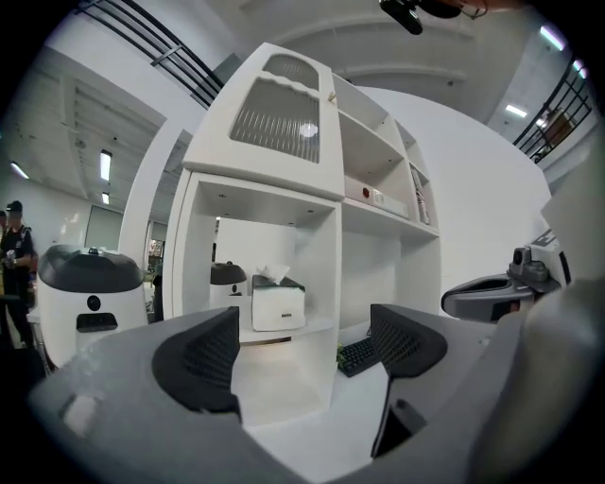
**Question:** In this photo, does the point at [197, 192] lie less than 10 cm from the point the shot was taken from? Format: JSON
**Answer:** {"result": false}

